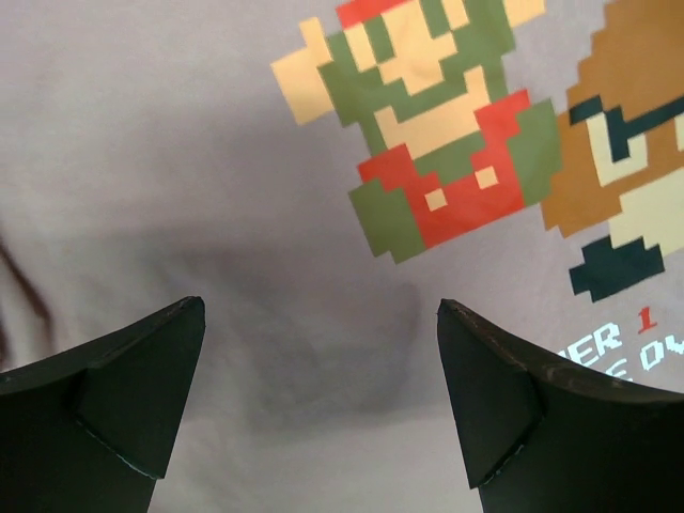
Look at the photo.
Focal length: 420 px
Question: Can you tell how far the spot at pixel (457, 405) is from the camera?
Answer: I'd say 4.9 in.

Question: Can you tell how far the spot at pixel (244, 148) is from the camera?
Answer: I'd say 5.8 in.

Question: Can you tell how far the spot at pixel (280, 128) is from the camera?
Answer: I'd say 5.8 in.

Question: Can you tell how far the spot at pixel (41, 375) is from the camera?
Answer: I'd say 3.1 in.

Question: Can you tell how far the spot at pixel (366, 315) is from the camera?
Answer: I'd say 6.8 in.

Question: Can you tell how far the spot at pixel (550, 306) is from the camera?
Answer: I'd say 7.0 in.

